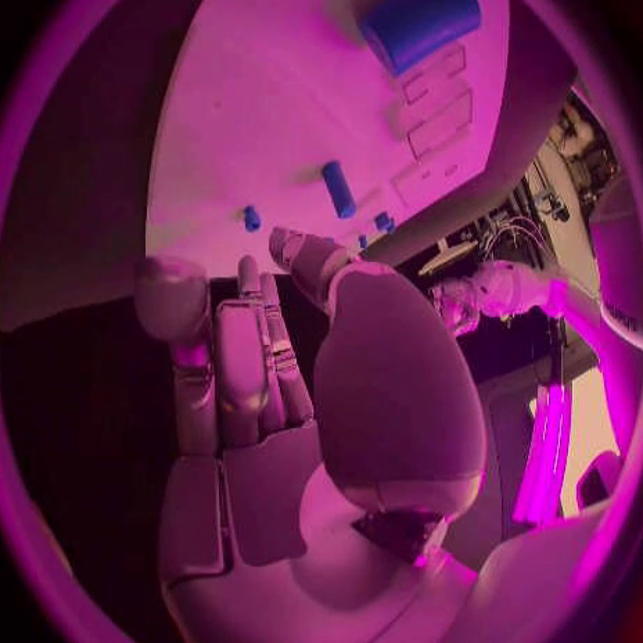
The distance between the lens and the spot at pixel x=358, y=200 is twenty-two centimetres.
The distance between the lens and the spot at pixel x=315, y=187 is eighteen centimetres.
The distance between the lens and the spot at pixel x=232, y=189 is thirteen centimetres.
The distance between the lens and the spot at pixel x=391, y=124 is thirteen centimetres.
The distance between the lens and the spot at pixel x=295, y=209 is twenty centimetres.
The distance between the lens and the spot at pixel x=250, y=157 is eleven centimetres.
